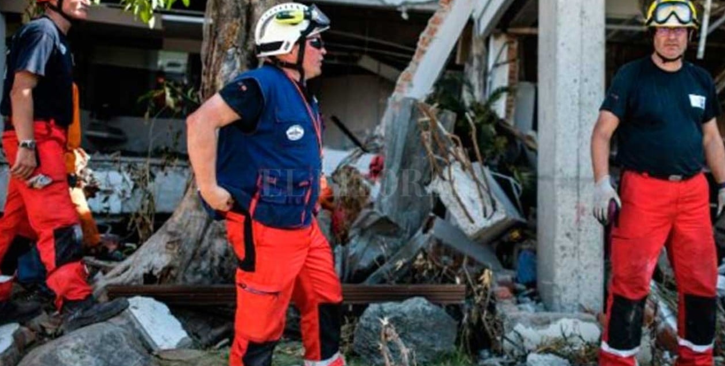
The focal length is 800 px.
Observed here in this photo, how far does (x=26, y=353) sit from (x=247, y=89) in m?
2.10

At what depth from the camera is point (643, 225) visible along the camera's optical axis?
156 inches

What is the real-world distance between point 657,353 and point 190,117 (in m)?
2.86

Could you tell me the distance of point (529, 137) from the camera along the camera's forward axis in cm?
759

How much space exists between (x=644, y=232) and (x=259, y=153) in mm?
1959

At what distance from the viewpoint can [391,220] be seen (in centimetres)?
566

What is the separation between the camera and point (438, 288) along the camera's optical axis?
4.68m

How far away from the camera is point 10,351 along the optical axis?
4.11m

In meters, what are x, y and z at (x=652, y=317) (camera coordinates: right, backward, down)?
(1.66, -4.58, 0.77)

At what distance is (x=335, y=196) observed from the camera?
6278mm

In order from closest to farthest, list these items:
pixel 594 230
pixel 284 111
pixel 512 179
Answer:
pixel 284 111 → pixel 594 230 → pixel 512 179

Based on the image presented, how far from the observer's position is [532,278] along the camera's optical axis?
5470 mm

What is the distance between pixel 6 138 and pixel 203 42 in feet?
4.92

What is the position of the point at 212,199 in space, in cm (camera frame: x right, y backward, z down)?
(-61, -325, 7)

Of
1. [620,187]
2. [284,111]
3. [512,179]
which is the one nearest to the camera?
[284,111]

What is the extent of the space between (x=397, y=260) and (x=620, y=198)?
1617 millimetres

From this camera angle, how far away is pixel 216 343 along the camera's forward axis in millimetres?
4668

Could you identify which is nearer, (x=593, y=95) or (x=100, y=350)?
(x=100, y=350)

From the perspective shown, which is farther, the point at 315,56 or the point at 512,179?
the point at 512,179

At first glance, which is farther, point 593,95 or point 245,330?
point 593,95

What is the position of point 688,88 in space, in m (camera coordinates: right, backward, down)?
(1.66, -4.07, -0.48)

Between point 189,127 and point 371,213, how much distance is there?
8.55ft

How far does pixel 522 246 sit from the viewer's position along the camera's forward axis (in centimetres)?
575
